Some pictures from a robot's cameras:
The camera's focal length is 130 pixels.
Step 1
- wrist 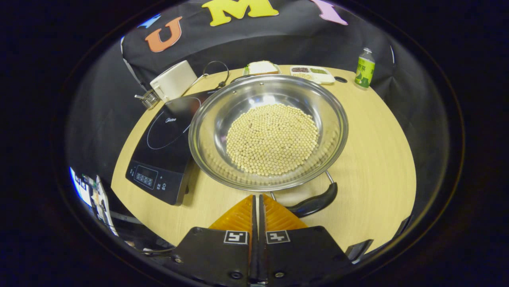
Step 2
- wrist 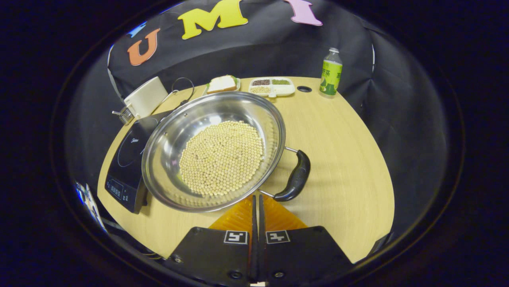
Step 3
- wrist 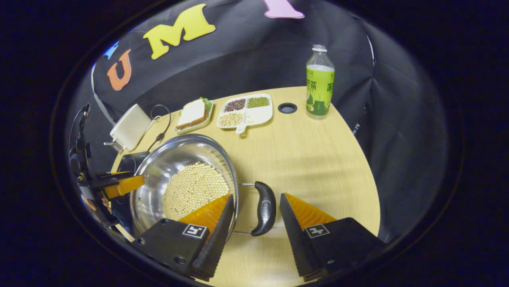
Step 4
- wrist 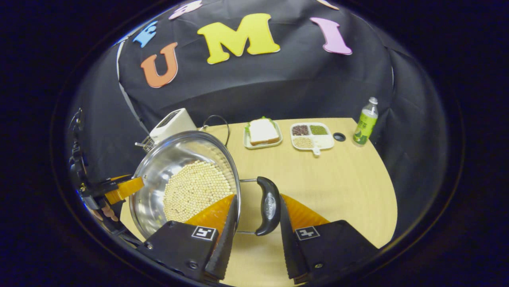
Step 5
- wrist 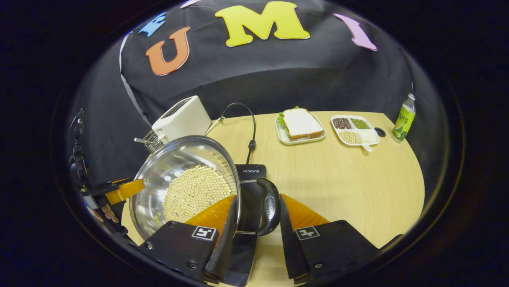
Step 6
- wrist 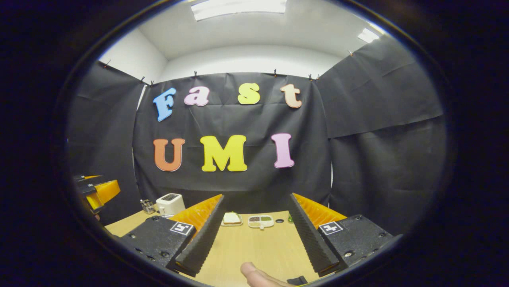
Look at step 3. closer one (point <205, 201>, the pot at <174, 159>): Point <205, 201>
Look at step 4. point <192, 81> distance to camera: 552 millimetres
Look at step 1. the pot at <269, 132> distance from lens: 254 millimetres
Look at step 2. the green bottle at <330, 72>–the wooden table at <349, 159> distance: 296 millimetres
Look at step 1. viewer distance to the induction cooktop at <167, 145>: 250 millimetres
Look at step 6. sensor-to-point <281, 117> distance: 1072 millimetres
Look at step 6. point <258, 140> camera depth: 1028 millimetres
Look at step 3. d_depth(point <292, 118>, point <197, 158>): 59 millimetres
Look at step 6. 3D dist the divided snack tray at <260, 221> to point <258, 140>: 686 millimetres
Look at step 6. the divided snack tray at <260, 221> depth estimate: 688 millimetres
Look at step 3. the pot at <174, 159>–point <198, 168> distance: 68 millimetres
